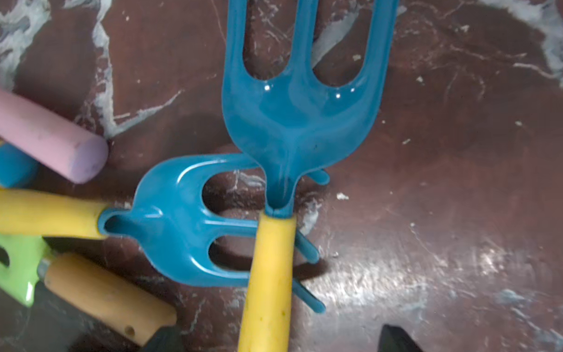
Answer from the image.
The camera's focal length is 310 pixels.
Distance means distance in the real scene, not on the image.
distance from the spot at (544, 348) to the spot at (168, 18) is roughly 23.1 centimetres
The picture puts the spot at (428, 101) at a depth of 13.4 centimetres.
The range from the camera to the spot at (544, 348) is 15.0 centimetres.
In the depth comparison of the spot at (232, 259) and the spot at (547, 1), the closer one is the spot at (547, 1).
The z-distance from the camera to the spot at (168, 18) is 15.1 centimetres.
